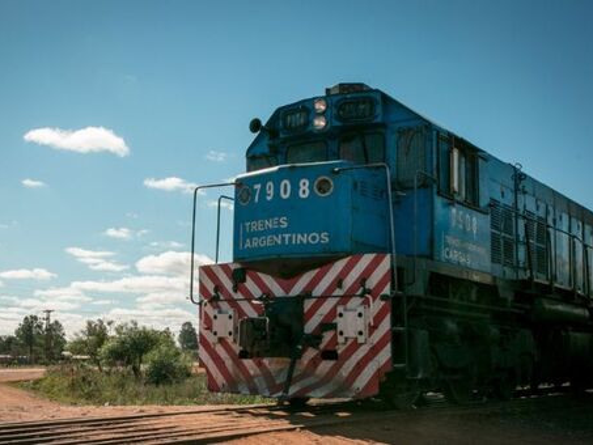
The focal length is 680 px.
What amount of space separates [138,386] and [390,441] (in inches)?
582

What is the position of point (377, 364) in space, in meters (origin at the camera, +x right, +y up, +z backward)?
(0.88, -1.54, -7.44)

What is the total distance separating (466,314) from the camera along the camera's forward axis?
9441 millimetres

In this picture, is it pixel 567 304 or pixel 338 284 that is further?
pixel 567 304

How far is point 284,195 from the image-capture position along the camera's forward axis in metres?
8.11

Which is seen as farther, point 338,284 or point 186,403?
point 186,403

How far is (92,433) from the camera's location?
5.66m

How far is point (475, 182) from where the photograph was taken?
32.1 feet

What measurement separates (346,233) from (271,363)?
5.72 feet

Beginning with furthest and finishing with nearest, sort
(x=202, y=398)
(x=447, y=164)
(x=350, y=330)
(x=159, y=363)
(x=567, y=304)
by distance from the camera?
1. (x=159, y=363)
2. (x=202, y=398)
3. (x=567, y=304)
4. (x=447, y=164)
5. (x=350, y=330)

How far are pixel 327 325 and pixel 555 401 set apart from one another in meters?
5.45

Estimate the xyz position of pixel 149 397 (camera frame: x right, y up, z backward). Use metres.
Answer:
(-3.52, -4.19, -16.20)

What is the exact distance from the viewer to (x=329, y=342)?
7694mm

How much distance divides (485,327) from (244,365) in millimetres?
3661

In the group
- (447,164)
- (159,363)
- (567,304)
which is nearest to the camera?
(447,164)

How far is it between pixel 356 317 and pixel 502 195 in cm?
475

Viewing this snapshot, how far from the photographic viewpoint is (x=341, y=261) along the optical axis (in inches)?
306

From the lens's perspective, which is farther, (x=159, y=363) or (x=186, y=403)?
(x=159, y=363)

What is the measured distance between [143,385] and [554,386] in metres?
11.7

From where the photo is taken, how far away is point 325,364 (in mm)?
7704

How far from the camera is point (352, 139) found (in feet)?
29.8

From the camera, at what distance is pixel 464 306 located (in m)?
9.42

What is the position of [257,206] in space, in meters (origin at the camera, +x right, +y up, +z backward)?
(-0.48, 0.20, -8.32)
